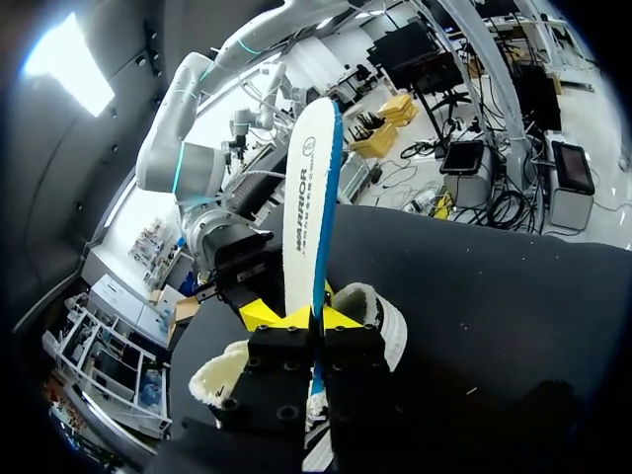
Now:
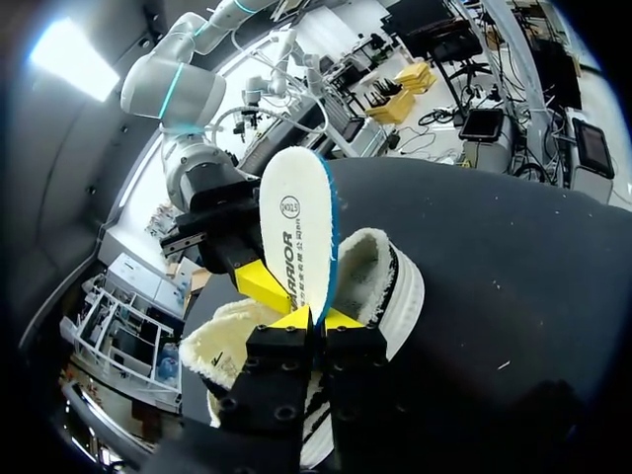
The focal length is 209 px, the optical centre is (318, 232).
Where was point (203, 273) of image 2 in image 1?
[190, 303]
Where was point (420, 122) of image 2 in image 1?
[402, 155]
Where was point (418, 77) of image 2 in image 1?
[401, 109]
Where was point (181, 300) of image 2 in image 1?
[163, 328]
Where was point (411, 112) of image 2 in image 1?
[393, 145]
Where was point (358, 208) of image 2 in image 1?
[343, 257]
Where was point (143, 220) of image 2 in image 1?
[127, 243]
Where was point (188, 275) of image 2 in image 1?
[171, 303]
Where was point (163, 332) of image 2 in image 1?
[145, 358]
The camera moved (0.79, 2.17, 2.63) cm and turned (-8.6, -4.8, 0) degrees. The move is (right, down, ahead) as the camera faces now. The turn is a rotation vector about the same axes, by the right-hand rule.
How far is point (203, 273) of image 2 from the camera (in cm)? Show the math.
Match in image 1: (190, 303)
Lens distortion: too large to triangulate
Depth by eye: about 135.8 cm
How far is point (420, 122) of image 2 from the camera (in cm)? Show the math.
Match in image 1: (402, 155)
Lens distortion: too large to triangulate
Depth by eye: about 155.3 cm
